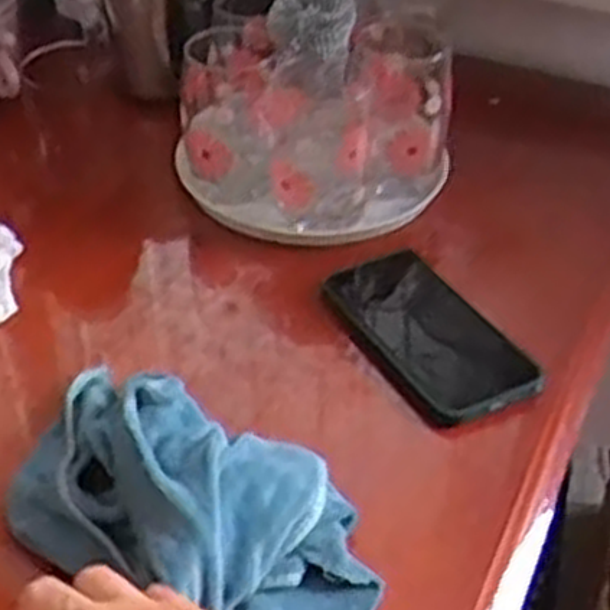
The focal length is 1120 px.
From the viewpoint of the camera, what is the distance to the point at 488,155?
86.8cm

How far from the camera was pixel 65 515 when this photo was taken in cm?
52.0

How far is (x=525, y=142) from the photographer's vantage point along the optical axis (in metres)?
0.907

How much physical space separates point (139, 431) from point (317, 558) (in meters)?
0.099

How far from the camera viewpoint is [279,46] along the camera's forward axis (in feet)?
2.298

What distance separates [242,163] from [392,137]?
0.103m

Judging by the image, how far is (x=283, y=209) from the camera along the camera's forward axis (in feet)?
2.366

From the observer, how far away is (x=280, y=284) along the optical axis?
0.765 metres

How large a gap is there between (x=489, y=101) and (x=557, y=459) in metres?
0.393

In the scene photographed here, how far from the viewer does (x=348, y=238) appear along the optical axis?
28.68 inches

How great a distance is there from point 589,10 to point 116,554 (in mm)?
606

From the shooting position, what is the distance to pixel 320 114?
719 mm

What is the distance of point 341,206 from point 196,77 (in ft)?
0.414

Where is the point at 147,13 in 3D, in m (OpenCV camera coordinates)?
(-0.116, -0.215, 0.807)

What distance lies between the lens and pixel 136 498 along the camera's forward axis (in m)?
0.494

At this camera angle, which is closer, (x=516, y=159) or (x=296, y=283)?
(x=296, y=283)

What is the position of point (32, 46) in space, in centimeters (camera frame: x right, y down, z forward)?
(-23.2, -22.0, 93.1)

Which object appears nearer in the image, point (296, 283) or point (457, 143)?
point (296, 283)

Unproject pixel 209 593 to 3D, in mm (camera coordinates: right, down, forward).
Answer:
(-41, 123, 485)

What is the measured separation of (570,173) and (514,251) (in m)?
0.115
